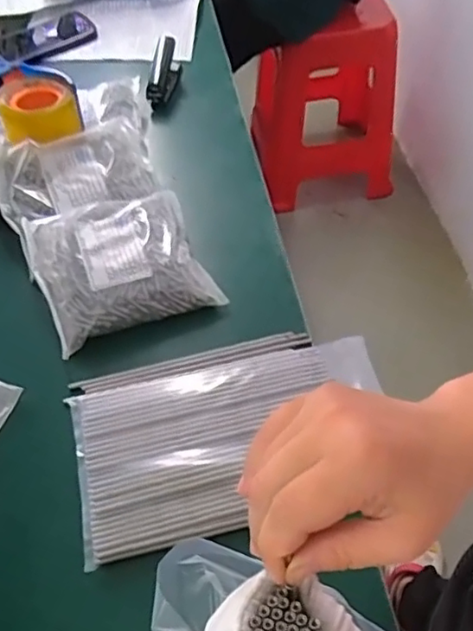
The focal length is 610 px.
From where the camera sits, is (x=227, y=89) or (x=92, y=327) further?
(x=227, y=89)

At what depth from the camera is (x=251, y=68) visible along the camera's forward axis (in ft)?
5.647

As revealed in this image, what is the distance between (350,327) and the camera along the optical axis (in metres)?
1.928

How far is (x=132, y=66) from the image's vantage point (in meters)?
1.032

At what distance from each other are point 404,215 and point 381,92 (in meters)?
0.348

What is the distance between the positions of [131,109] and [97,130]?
3.74 inches

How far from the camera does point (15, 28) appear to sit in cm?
107.6

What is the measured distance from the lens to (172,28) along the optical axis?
1068mm

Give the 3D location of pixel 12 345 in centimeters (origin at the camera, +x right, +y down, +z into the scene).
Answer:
(-25.0, 3.6, 68.5)

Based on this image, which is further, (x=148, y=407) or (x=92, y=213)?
(x=92, y=213)

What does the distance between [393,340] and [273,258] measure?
1.284 metres

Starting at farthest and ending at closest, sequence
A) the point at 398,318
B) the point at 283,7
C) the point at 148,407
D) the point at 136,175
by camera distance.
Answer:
the point at 398,318 > the point at 283,7 > the point at 136,175 > the point at 148,407

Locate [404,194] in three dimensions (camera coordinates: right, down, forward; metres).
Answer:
(0.494, -0.343, 1.868)

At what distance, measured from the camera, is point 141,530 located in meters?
0.532

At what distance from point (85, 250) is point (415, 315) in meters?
1.441

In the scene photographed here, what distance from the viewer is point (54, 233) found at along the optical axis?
2.413 ft

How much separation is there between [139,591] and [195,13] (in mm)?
896

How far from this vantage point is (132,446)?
58.3 cm

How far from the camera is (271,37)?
163.8cm

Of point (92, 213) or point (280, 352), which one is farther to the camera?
point (92, 213)

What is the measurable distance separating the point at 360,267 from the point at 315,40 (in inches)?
24.37

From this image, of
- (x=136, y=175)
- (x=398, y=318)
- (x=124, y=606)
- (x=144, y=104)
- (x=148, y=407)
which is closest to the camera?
(x=148, y=407)

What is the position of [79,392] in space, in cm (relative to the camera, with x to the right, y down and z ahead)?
(-16.6, 8.4, 64.0)
